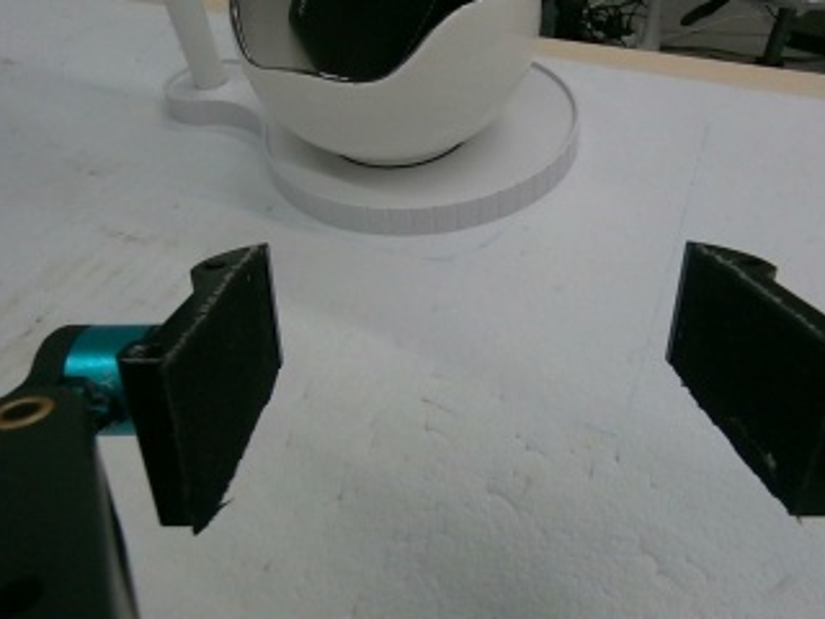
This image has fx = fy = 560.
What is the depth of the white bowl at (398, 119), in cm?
23.2
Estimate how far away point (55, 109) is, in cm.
36.6
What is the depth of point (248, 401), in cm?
9.6
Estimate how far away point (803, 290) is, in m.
0.214
